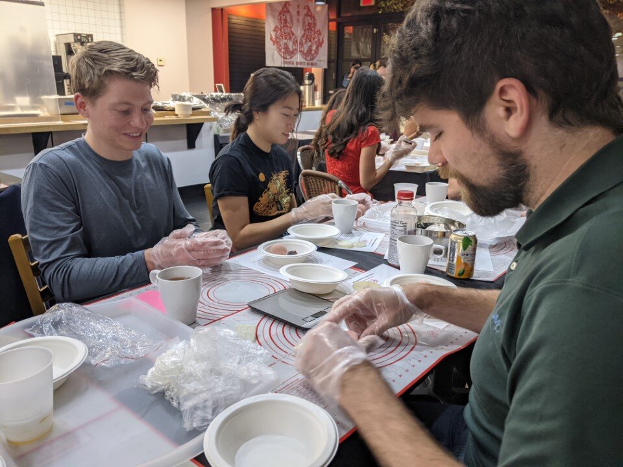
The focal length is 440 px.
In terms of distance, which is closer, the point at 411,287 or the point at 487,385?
the point at 487,385

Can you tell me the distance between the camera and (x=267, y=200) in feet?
7.54

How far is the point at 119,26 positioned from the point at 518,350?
891 cm

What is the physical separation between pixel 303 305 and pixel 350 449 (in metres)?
0.51

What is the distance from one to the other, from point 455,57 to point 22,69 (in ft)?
15.6

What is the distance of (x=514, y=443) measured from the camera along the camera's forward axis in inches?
23.8

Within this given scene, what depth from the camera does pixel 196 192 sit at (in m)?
5.86

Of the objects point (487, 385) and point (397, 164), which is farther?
point (397, 164)

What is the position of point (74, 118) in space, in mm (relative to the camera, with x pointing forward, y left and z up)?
(4281, 2280, 1110)

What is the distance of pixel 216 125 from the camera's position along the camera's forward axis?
18.4 feet

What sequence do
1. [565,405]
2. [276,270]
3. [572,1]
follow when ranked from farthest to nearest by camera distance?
[276,270] > [572,1] > [565,405]

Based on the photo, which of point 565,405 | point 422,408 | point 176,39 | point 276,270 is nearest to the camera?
point 565,405

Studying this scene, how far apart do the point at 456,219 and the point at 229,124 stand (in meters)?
4.34

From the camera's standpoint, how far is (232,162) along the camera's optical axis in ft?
7.02

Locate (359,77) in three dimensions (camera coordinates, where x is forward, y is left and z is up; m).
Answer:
(3.29, -0.35, 1.16)

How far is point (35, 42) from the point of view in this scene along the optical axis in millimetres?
4242

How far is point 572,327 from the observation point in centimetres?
56

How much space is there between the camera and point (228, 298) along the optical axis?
130cm

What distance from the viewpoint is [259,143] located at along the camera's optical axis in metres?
2.29

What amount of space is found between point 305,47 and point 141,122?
8.09 meters

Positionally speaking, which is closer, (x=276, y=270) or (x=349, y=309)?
(x=349, y=309)

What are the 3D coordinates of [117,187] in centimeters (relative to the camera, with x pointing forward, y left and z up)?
(171, 75, 18)

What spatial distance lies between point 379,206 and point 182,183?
3.60 m
